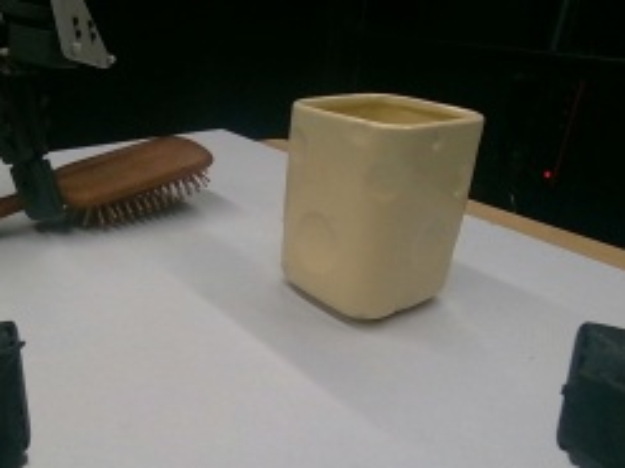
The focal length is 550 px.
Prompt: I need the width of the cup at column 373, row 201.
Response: 98 mm

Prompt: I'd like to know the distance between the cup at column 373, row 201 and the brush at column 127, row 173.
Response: 221 mm

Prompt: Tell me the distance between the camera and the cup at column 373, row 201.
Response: 269 mm

